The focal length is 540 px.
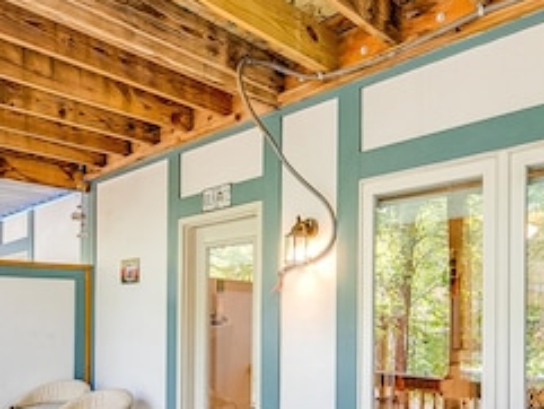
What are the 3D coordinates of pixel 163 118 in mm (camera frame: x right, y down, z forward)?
(-693, -513, 3754)

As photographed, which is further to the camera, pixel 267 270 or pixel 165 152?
pixel 165 152

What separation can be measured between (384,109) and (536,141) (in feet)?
2.63

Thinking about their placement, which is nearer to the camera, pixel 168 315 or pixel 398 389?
pixel 398 389

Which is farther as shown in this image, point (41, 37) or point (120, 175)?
point (120, 175)

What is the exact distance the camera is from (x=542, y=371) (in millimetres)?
2019

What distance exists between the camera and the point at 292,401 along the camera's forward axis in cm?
287

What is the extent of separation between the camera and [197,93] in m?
3.57

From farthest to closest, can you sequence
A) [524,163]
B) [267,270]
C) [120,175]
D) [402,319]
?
[120,175] > [267,270] > [402,319] > [524,163]

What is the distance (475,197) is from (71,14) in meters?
1.88

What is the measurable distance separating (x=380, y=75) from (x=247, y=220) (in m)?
1.29

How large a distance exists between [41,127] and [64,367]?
75.9 inches

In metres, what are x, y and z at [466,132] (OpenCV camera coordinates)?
(0.86, -0.29, 2.39)

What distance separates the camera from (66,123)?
3806mm

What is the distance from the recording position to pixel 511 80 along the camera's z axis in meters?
2.29

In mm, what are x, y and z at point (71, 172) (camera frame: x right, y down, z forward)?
(-1785, -219, 5108)

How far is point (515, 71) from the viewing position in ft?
7.51

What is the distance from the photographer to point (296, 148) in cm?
317

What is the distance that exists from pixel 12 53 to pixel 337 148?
1814 millimetres

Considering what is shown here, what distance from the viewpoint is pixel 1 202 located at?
5788 millimetres

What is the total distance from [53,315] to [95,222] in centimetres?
90

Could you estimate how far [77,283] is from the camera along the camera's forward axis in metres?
4.71

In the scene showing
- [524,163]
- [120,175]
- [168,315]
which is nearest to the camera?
[524,163]
